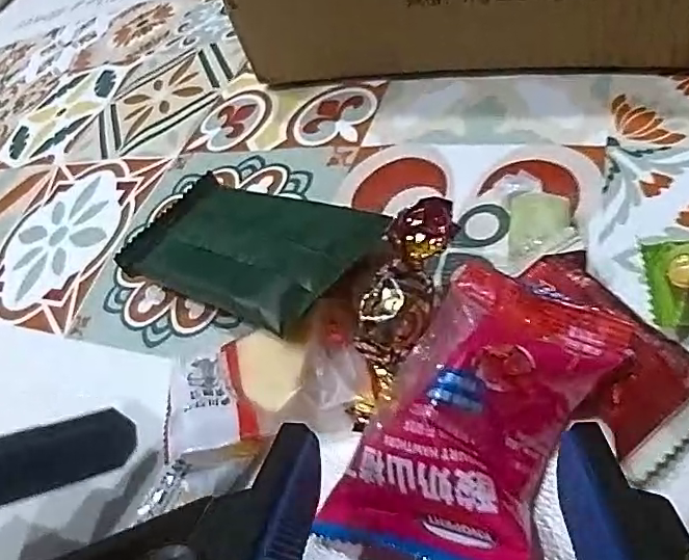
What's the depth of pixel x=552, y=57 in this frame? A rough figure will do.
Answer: about 225 mm
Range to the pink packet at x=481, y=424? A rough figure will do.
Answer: about 124 mm
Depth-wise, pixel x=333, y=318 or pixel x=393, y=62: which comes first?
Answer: pixel x=333, y=318
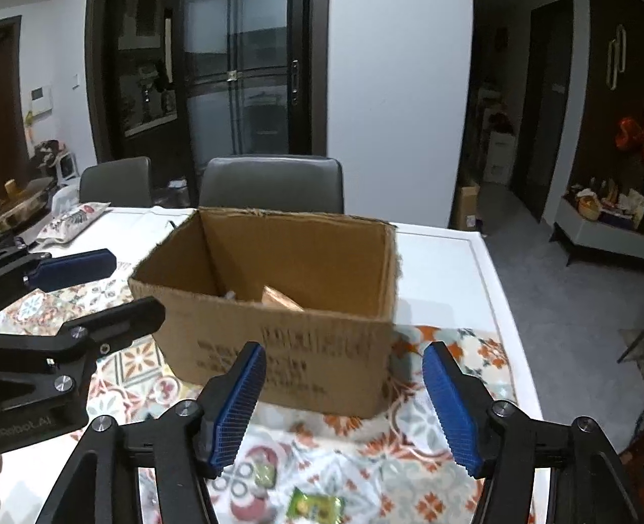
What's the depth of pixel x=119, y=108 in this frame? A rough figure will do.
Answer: about 1628 mm
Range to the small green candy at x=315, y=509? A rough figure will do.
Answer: about 203 mm
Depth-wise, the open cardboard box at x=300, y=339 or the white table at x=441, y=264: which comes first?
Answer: the open cardboard box
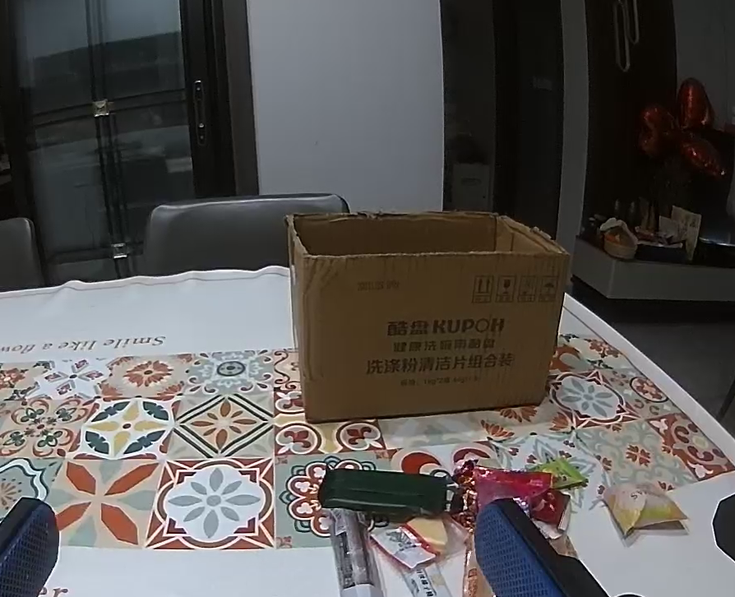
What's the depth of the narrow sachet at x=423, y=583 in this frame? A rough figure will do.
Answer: about 267 mm
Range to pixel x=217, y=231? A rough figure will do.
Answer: about 857 mm
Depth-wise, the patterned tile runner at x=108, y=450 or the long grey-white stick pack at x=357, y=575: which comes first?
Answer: the long grey-white stick pack
